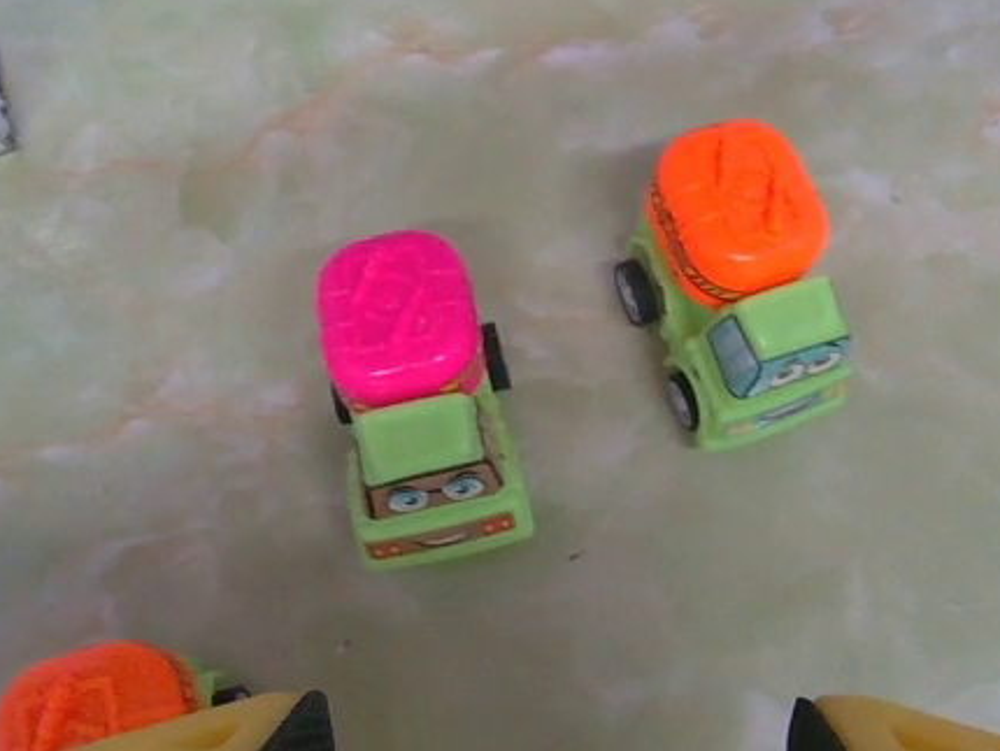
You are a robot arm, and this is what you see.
Prompt: The orange-topped green toy truck at 724,247, length end to end? Answer in millimeters.
Response: I make the orange-topped green toy truck at 724,247 about 55 millimeters.

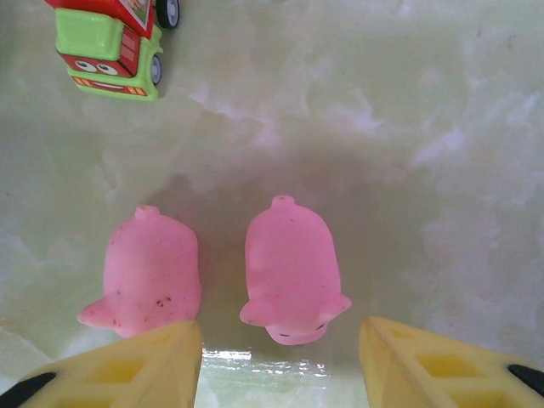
Prompt: The pink pig at 291,265, length end to end? Answer in millimeters.
Response: I make the pink pig at 291,265 about 44 millimeters.

